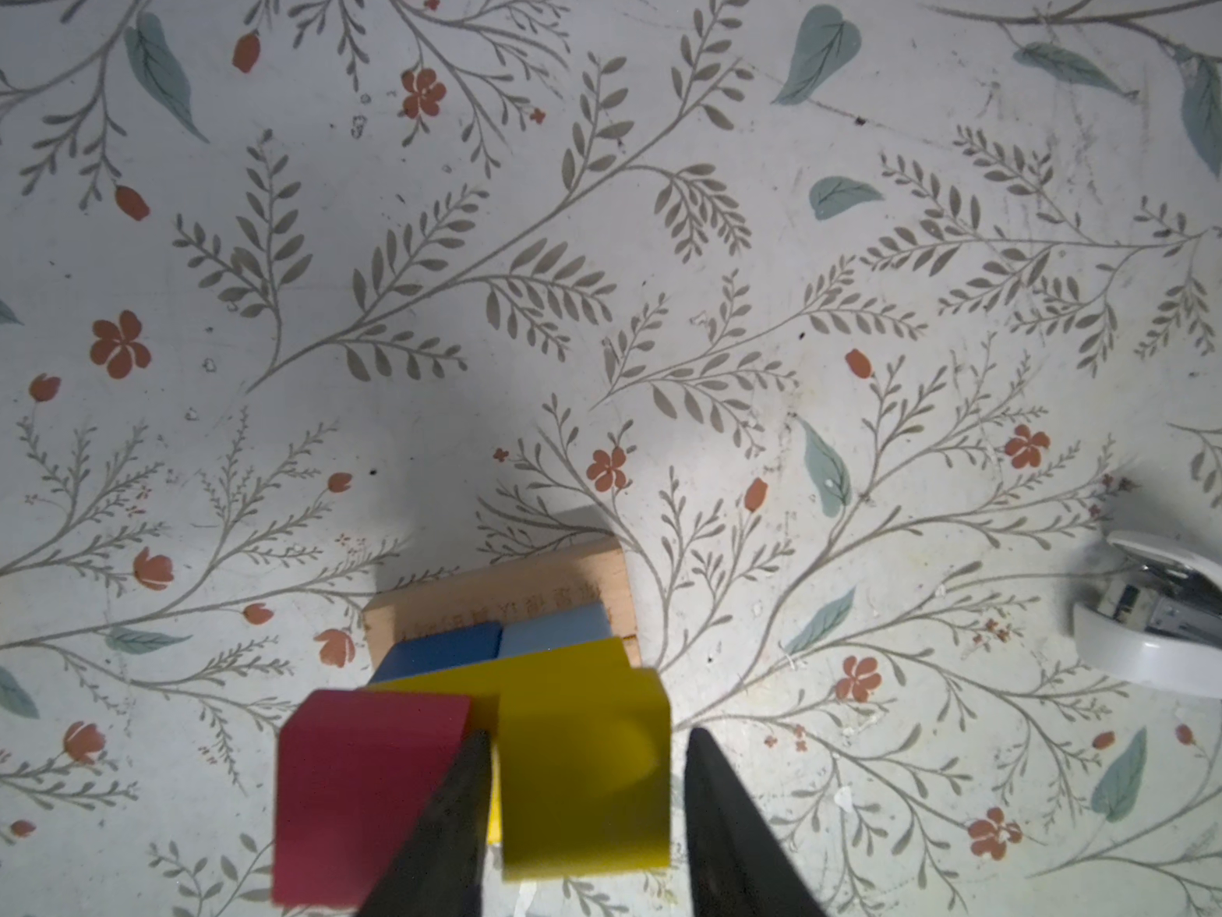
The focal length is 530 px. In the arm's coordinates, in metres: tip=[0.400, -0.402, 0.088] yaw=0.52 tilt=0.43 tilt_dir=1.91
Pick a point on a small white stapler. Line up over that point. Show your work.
Small white stapler: pixel (1181, 630)
Going straight down, the gripper lands at: (582, 764)
Gap right in the image ≈ 0.188 m
Gap up in the image ≈ 0.000 m
Image right, in the arm's axes = (cos(yaw), sin(yaw)) = (cos(0.52), sin(0.52)) = (0.868, 0.497)
Image up, in the arm's axes = (-sin(yaw), cos(yaw)) = (-0.497, 0.868)
Move = gap right × image right + gap up × image up = 0.188 × (0.868, 0.497) + 0.000 × (-0.497, 0.868) = (0.163, 0.093) m
Target = tip + move = (0.400, -0.402) + (0.163, 0.093) = (0.563, -0.309) m
Length of the move = √(0.163² + 0.093²) = 0.188 m
Lined up before moving (within 0.02 m)? 0.188 ≥ 0.02, so no
